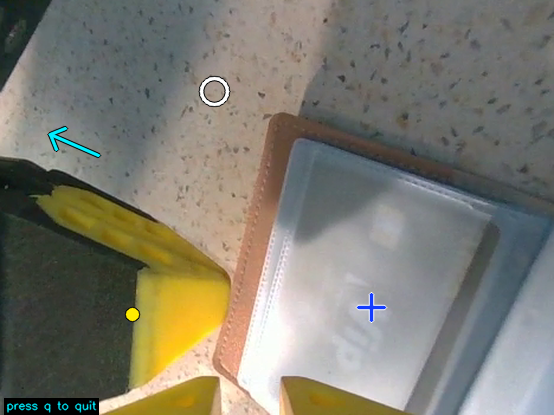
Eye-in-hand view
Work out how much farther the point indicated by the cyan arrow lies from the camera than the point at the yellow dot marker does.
5.6 inches

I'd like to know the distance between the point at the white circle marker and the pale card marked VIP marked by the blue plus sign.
3.8 inches

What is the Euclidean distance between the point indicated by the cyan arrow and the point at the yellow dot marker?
7.2 inches

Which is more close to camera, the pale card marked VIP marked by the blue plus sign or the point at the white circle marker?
the pale card marked VIP marked by the blue plus sign

